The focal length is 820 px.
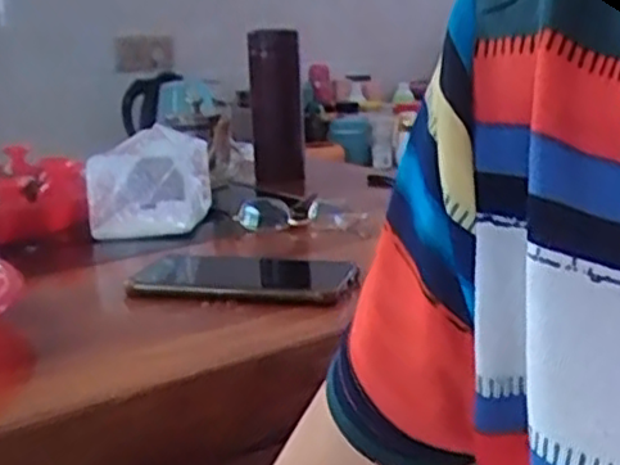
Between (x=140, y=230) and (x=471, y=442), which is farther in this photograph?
(x=140, y=230)

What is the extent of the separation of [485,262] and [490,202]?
0.81 inches

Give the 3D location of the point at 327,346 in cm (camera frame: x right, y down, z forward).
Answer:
(1.1, 6.9, 49.8)

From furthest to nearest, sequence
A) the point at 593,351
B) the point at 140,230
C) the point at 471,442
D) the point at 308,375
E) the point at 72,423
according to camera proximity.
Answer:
1. the point at 140,230
2. the point at 308,375
3. the point at 72,423
4. the point at 471,442
5. the point at 593,351

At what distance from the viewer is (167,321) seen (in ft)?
1.785

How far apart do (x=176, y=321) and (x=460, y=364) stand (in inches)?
11.34

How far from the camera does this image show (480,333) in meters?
0.283

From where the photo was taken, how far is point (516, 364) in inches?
11.18

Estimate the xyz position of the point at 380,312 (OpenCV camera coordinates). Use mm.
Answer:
(27, 31, 313)

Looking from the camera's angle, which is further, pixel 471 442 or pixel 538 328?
pixel 471 442

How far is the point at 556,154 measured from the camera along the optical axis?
9.99 inches

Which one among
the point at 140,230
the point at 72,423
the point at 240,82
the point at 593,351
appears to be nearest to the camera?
the point at 593,351

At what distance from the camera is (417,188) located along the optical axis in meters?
0.315

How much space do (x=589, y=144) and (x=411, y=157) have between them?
0.281ft

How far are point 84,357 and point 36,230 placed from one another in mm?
352

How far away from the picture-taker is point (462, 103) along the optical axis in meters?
0.289

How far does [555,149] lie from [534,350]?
62 mm

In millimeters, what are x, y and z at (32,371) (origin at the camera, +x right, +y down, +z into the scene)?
(-158, 79, 473)

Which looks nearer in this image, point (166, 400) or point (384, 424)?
point (384, 424)

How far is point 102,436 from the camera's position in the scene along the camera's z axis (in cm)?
41.7

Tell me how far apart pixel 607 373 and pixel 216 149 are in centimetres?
80.6

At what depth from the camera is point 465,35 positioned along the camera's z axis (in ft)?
0.963

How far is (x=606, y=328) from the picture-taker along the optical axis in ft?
0.811
